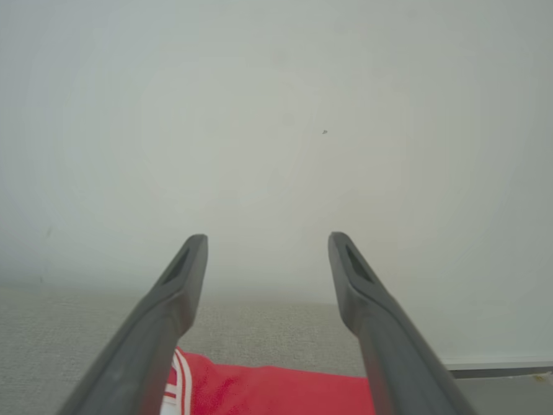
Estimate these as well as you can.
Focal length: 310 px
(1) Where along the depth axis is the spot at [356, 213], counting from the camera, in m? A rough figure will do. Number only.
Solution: 0.48
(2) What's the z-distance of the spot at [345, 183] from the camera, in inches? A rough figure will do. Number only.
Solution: 18
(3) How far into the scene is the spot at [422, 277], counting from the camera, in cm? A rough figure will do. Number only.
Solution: 53
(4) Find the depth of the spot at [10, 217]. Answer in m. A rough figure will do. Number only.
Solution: 0.42
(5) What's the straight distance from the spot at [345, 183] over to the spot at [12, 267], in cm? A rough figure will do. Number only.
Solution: 51
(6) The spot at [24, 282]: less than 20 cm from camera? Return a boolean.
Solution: False
